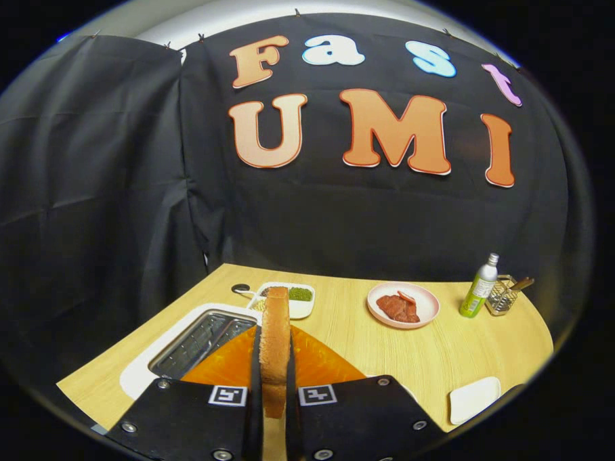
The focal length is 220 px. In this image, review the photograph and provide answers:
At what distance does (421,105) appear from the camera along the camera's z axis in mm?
557

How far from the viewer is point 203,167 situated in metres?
0.879

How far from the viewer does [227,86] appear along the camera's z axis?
2.405ft

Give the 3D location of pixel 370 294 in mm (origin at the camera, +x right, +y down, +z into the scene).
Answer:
(181, 198, 578)

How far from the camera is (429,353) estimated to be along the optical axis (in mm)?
358

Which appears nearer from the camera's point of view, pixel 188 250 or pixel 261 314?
pixel 261 314

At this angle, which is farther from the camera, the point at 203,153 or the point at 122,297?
the point at 203,153

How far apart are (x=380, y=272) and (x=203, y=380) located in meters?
0.810

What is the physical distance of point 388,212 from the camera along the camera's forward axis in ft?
2.397

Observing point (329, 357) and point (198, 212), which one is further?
point (198, 212)

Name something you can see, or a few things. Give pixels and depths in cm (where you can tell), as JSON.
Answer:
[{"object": "upright bread slice", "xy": [275, 336], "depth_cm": 10.9}, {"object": "counter", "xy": [444, 350]}]

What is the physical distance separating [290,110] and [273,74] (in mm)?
224

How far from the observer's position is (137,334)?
0.349m

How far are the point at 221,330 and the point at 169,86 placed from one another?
44.78 inches

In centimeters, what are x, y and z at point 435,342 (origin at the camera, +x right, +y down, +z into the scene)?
(31.5, 28.9, 39.2)

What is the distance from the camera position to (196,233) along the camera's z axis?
95.4cm

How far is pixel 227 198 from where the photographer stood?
935 mm

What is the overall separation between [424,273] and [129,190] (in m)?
1.170
